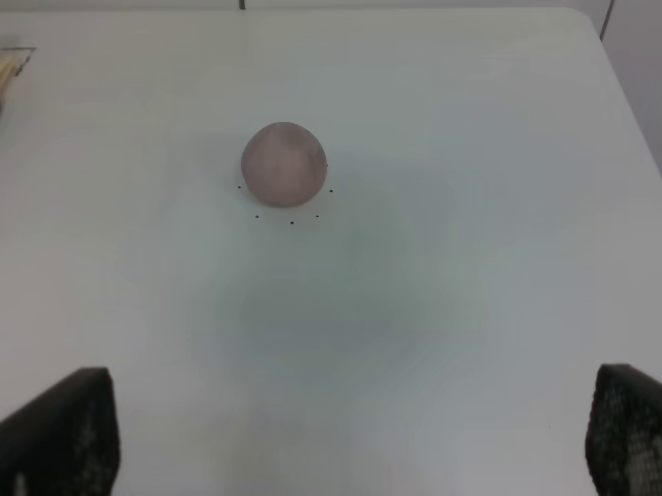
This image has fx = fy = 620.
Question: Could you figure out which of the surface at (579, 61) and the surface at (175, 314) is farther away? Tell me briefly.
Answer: The farther one is the surface at (579, 61).

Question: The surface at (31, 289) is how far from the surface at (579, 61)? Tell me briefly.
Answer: Straight line: 0.541 m.

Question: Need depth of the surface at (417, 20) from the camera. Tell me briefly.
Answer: Depth: 0.687 m.

